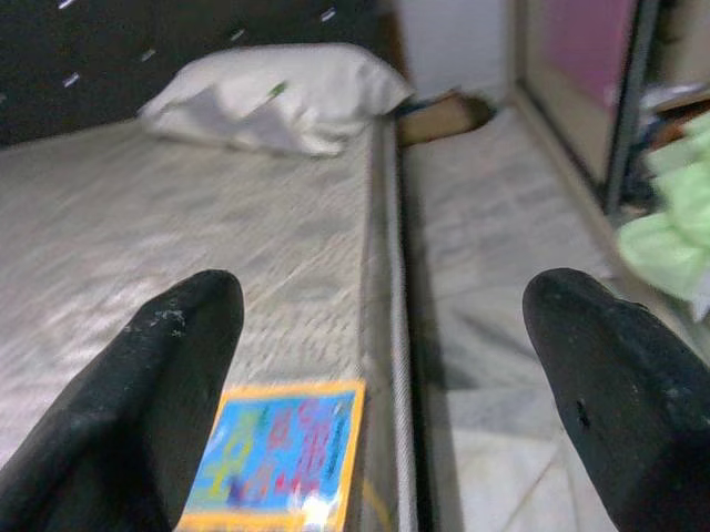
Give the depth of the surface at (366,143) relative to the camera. approximately 37.9 inches
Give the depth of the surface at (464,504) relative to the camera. approximately 31.2 inches
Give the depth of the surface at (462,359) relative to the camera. approximately 39.0 inches
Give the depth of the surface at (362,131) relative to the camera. approximately 39.6 inches
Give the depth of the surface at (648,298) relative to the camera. approximately 36.1 inches
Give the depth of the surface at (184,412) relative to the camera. approximately 2.7 inches
